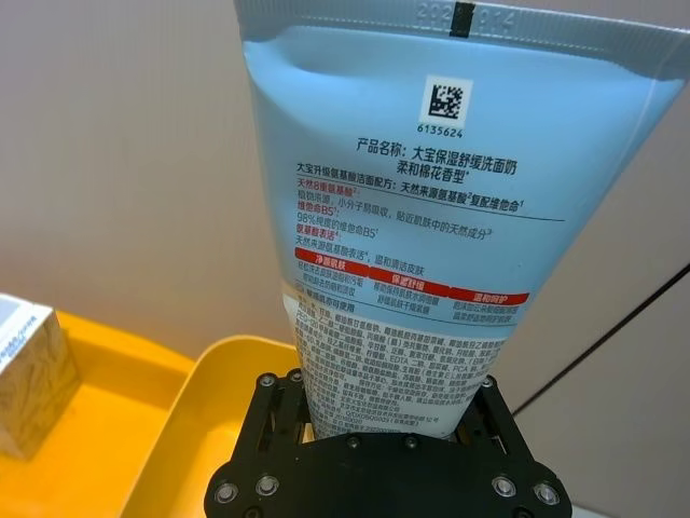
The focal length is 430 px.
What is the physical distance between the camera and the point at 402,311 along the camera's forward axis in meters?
0.10

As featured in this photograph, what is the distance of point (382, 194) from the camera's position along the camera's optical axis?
0.08m

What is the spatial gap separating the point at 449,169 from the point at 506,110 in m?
0.01

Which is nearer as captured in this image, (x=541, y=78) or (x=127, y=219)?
(x=541, y=78)

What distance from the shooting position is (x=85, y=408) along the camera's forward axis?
1.070 ft

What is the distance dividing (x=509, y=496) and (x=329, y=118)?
0.331ft

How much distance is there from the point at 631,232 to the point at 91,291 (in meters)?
0.35

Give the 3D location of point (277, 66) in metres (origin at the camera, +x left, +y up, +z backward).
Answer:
(0.012, 0.034, -0.075)

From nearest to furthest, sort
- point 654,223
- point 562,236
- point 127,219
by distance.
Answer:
1. point 562,236
2. point 654,223
3. point 127,219

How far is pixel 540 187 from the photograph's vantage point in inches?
2.94

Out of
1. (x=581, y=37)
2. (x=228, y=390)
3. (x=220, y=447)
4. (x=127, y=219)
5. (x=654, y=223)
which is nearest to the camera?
(x=581, y=37)

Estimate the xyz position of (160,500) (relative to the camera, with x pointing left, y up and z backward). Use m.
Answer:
(0.112, -0.145, -0.252)

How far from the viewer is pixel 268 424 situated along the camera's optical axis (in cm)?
13.8

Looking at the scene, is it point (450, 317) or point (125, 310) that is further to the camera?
point (125, 310)

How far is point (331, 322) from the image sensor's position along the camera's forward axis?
103 millimetres

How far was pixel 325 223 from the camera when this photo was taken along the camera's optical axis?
0.09m

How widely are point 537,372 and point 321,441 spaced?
8.32 inches

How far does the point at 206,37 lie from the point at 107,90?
2.54 inches

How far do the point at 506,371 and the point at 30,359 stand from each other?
30.5 cm

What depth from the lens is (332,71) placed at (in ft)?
0.24

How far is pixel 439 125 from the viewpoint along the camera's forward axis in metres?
0.07

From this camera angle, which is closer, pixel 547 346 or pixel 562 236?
pixel 562 236

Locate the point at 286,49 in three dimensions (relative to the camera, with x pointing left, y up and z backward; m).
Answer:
(0.011, 0.037, -0.073)
